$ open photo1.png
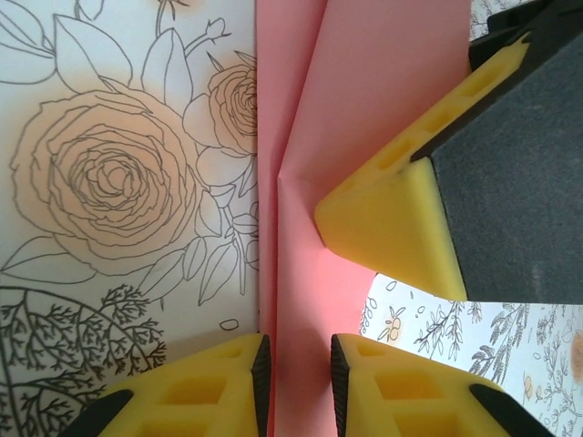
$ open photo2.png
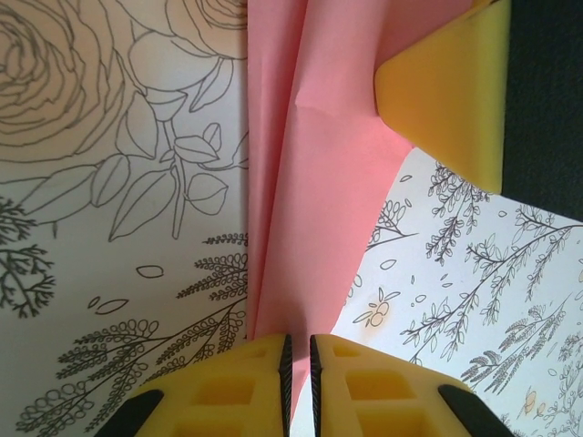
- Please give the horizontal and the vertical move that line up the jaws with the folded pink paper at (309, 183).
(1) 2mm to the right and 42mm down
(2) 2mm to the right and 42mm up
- (2) 2mm to the right and 42mm up
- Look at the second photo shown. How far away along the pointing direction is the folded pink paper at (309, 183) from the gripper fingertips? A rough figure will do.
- 13mm
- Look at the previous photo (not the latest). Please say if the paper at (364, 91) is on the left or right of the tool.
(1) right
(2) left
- (1) right
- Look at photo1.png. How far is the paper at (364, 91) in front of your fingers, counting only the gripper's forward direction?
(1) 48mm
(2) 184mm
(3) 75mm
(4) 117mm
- (1) 48mm
